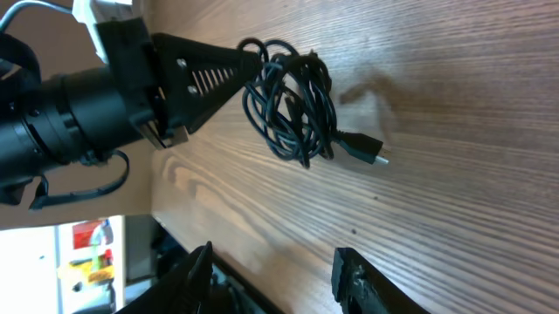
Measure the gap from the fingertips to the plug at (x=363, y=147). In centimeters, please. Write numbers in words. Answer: Eighteen centimetres
